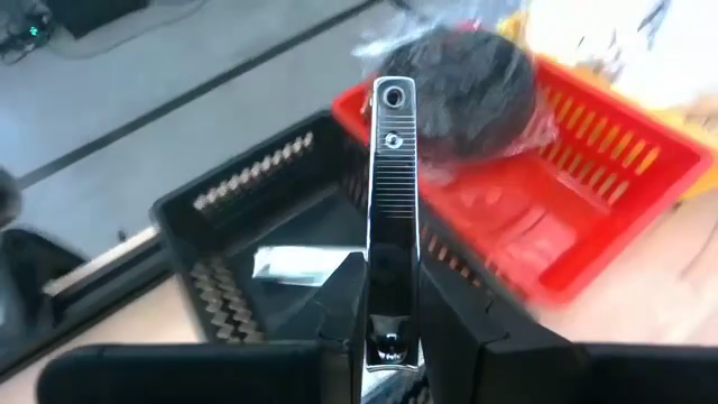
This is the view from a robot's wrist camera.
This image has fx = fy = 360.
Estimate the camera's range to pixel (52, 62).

Around 193.3 cm

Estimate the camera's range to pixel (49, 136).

Around 163.0 cm

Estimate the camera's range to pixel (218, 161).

Around 143.4 cm

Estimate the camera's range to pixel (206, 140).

Around 149.6 cm

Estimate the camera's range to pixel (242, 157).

Around 19.7 cm

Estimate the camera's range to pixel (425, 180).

Around 22.6 cm

